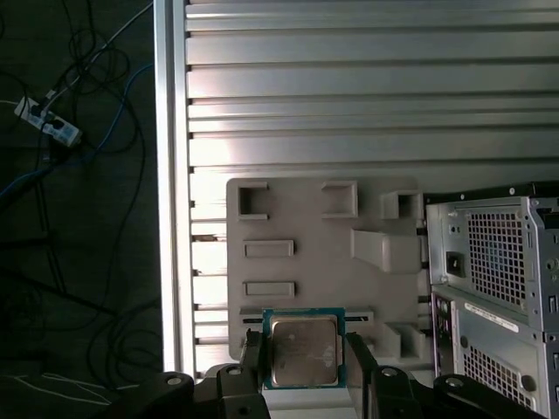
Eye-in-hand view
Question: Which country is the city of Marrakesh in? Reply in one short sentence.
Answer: Marrakesh is in Morocco.

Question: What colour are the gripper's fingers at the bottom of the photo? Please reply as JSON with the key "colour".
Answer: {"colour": "black"}

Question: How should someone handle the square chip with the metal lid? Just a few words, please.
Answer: By its edges, avoiding the contacts underneath.

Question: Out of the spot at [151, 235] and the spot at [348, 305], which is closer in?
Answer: The spot at [348, 305].

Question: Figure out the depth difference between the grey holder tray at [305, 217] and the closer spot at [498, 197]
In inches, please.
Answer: 5.1 inches.

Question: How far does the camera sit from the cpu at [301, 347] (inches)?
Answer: 6.1 inches.

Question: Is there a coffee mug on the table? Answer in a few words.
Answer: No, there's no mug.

